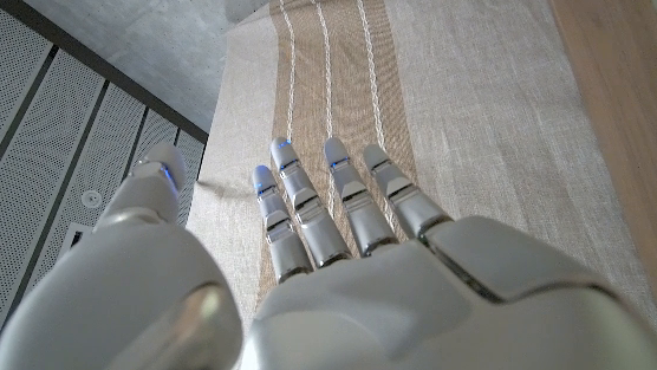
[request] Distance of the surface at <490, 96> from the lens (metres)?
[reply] 0.491
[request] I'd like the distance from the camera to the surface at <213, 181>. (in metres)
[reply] 0.703
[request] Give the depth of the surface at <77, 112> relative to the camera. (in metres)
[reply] 1.040
